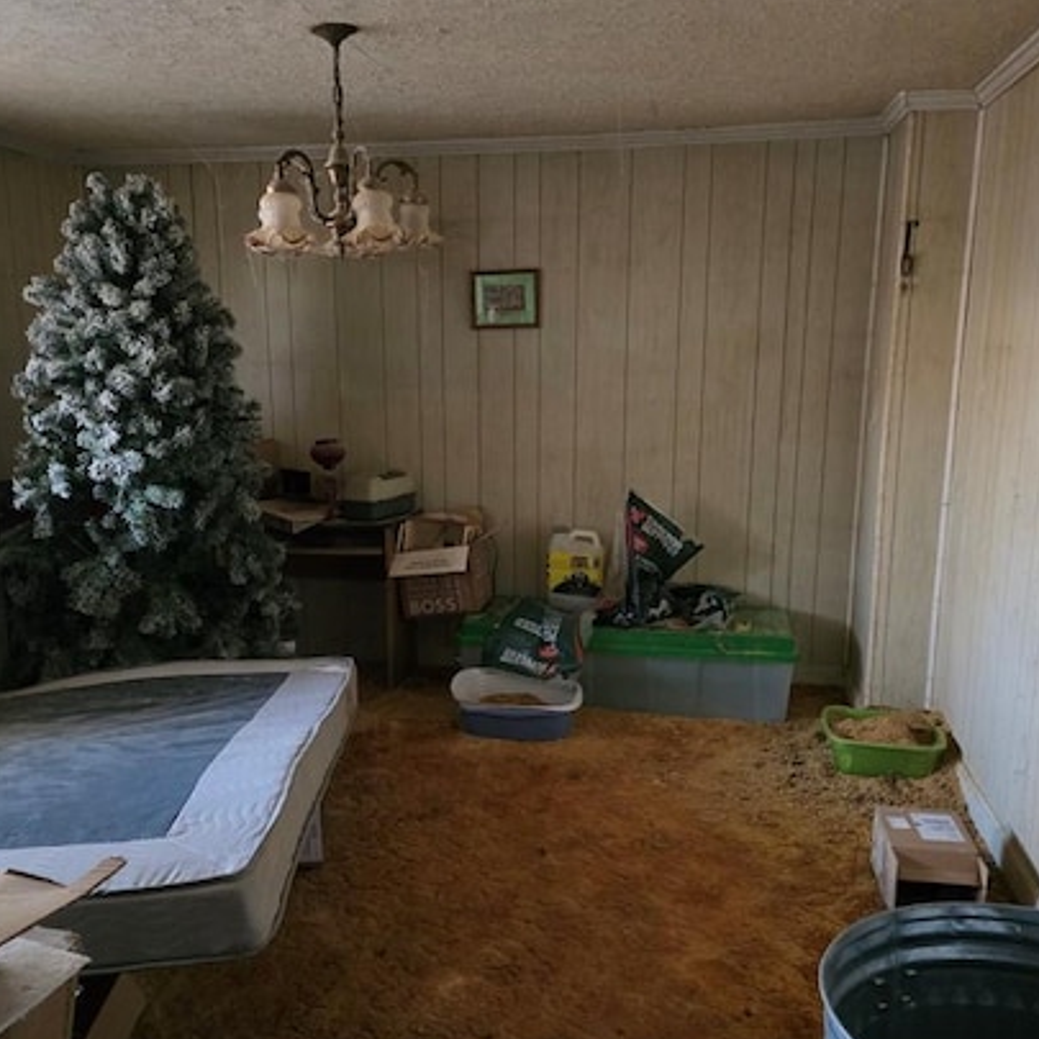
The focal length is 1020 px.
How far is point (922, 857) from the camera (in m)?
2.39
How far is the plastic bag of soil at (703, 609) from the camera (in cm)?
396.7
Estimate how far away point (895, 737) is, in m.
3.21
